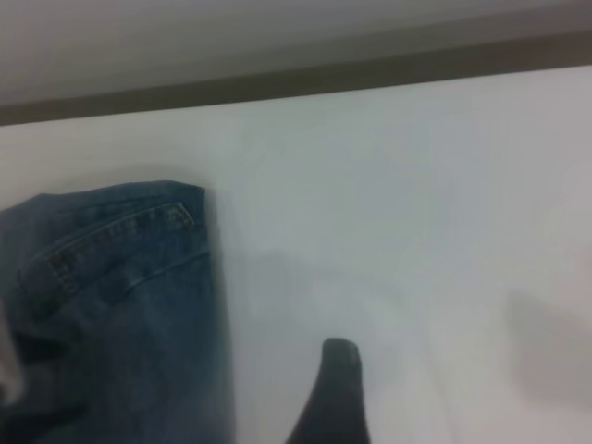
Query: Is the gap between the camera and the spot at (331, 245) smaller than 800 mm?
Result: yes
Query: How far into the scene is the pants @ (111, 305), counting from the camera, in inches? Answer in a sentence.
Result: Measured from the camera, the pants @ (111, 305) is 18.5 in away.
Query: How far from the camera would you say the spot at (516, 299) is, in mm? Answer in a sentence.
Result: Seen from the camera, the spot at (516, 299) lies at a depth of 379 mm.
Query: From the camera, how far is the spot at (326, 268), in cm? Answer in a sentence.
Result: The z-distance from the camera to the spot at (326, 268) is 43.3 cm.
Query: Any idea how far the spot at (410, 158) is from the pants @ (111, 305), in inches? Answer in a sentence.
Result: The distance separating the spot at (410, 158) and the pants @ (111, 305) is roughly 10.6 in.
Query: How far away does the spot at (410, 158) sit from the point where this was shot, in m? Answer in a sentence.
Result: The spot at (410, 158) appears at a camera distance of 0.424 m.
